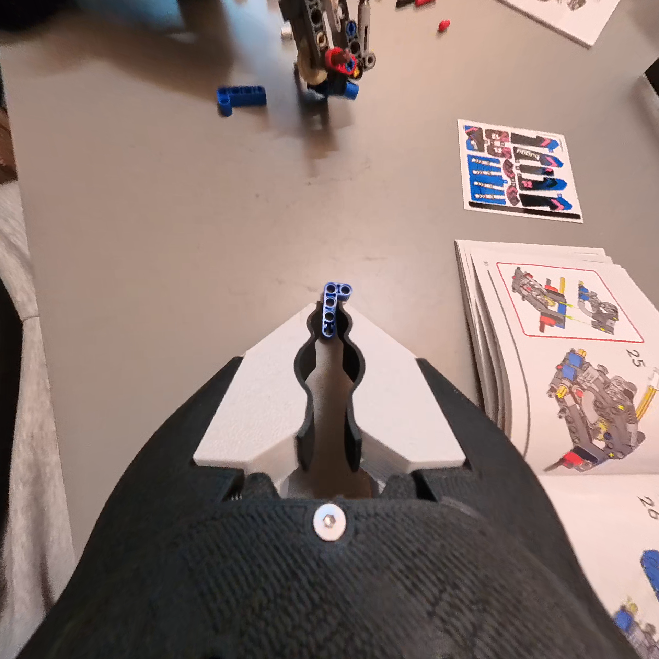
Say how far the surface at (x=219, y=462) is from the surface at (x=435, y=216). No need to be exact.
18 cm

Depth reading at the surface at (x=632, y=260)? No need to be exact.
19 cm

Along the viewing direction, how far away is the surface at (x=435, y=216)? No need to be exact.
18 cm

how far the surface at (x=474, y=386) from the surface at (x=203, y=190)
No need to be exact.
20 cm

What's the depth to the surface at (x=219, y=462)? No need to be exact.
6 cm

Which is nearest the camera out of the surface at (x=394, y=402) and the surface at (x=474, y=386)?
the surface at (x=394, y=402)

From the surface at (x=479, y=454), how far is the surface at (x=632, y=260)? No need to be exact.
22 cm

